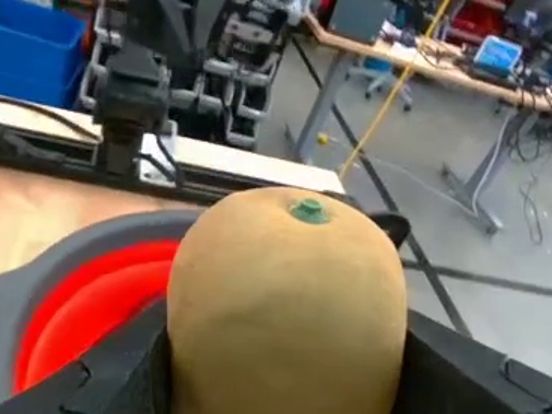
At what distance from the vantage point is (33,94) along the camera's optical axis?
6.725 ft

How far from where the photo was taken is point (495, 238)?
289.5 centimetres

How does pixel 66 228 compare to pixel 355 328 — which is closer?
pixel 355 328

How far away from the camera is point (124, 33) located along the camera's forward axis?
37.0 cm

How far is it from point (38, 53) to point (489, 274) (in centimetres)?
236.2

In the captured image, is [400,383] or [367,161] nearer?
[400,383]

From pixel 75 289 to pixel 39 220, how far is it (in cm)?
34.7

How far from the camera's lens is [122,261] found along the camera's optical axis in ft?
0.853

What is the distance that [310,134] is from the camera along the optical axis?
2736 millimetres

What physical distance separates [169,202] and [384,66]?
402.4 centimetres

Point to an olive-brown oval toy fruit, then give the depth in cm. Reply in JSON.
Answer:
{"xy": [289, 336], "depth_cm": 8.0}

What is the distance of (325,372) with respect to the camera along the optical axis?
81mm

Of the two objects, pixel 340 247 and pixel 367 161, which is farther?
pixel 367 161

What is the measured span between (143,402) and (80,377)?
12 millimetres

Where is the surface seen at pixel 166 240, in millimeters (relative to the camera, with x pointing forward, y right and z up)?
(276, -64, -19)

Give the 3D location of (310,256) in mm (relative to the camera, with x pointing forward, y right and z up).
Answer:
(84, 6, -9)

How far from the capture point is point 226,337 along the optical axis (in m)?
0.080

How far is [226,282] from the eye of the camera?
8.2cm
